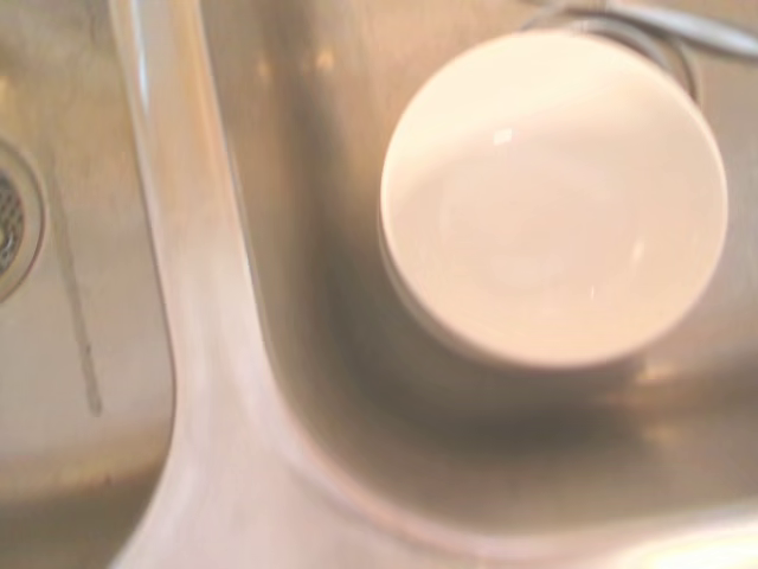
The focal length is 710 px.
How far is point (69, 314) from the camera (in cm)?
39.5
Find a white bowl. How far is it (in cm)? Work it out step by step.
Position in the image: (553, 208)
Edge pixels: (381, 199), (726, 199)
Size in pixels = 726 - 381 = 345 px
Real size ~ 14.3 cm
Distance = focal length * real size / size in pixels = 710 * 14.3 / 345 = 29.4 cm
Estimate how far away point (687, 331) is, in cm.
38.7
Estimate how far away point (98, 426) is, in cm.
39.2
